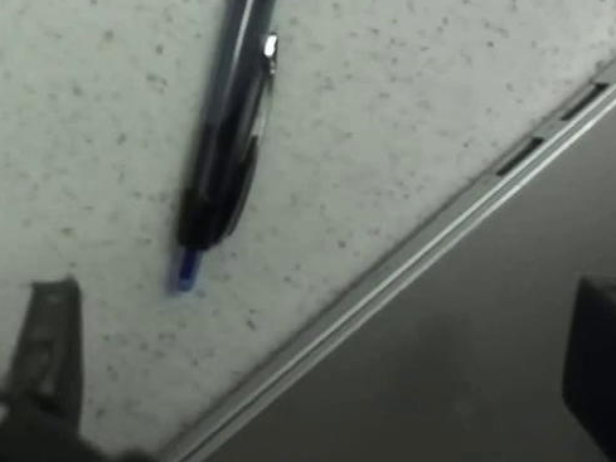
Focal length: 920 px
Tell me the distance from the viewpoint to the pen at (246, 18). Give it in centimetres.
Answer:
Close to 20.3 cm.
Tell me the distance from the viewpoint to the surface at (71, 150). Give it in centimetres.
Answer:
Close to 20.0 cm.
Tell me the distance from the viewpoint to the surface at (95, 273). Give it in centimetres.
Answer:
Close to 20.8 cm.
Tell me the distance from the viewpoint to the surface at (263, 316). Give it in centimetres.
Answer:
Close to 22.3 cm.
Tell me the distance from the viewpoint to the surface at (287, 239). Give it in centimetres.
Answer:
Close to 22.1 cm.
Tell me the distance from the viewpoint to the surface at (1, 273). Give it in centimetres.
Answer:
Close to 20.1 cm.
